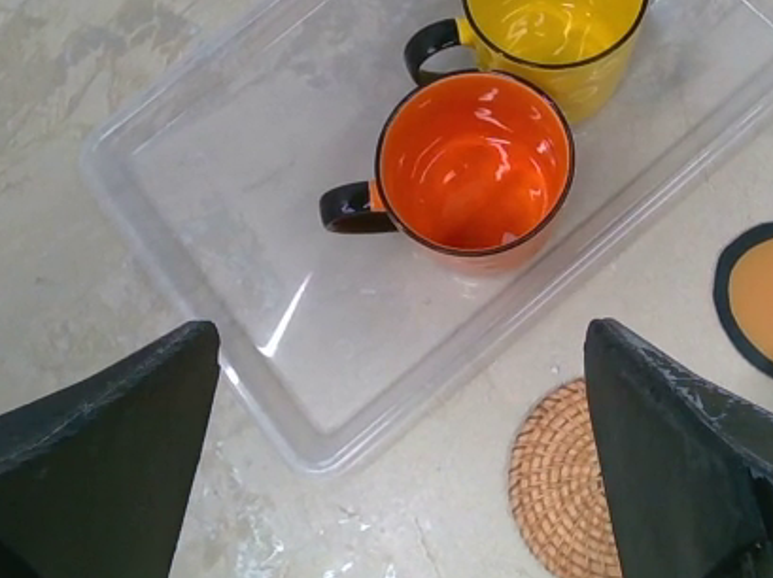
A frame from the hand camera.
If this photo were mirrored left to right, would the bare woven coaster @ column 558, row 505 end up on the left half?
yes
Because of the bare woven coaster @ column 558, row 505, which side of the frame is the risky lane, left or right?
right
